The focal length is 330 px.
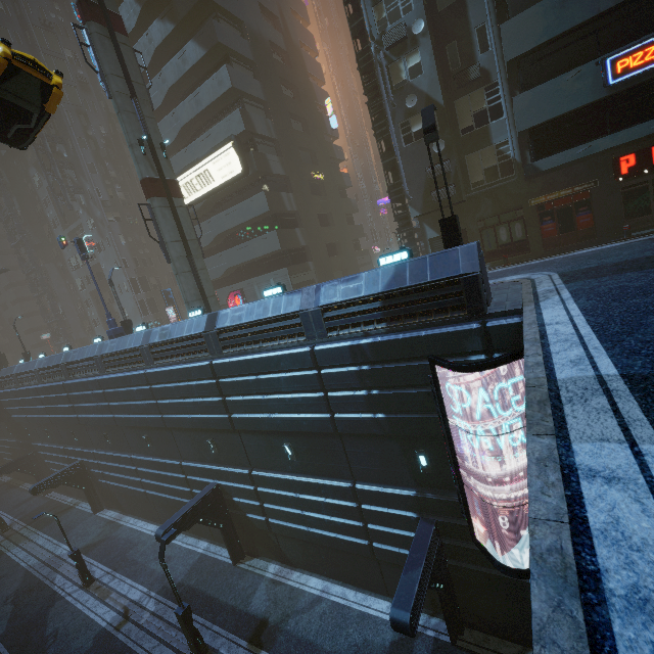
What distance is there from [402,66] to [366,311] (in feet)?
50.7

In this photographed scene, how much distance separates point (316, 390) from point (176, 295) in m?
41.3

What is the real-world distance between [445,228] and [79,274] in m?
54.3

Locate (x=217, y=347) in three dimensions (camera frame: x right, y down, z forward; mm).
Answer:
(-5286, 1008, 15734)

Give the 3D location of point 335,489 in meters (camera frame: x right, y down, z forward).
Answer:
(0.37, 6.94, 13.91)

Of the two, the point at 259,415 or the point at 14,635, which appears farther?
the point at 14,635

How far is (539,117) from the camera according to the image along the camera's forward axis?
14602mm

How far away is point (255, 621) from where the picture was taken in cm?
1519

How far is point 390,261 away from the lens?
1199 cm

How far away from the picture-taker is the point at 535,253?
18.6 metres

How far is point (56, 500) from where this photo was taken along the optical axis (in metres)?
33.2

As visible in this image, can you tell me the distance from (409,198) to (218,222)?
1693 centimetres

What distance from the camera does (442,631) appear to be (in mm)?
12742

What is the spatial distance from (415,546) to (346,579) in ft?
22.6

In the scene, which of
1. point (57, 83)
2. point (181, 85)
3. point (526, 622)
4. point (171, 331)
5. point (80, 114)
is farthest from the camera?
point (80, 114)

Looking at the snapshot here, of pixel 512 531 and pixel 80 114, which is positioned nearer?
pixel 512 531

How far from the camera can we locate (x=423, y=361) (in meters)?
10.4

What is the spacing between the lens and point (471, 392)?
9867 mm

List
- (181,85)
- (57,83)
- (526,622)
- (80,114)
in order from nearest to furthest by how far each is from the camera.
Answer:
(57,83) < (526,622) < (181,85) < (80,114)

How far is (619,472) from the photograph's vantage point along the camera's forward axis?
293 centimetres

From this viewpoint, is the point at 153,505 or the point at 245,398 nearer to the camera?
the point at 245,398

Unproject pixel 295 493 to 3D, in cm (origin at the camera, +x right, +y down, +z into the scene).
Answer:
(-147, 784, 1545)

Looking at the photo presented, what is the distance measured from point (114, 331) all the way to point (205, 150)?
16043 mm
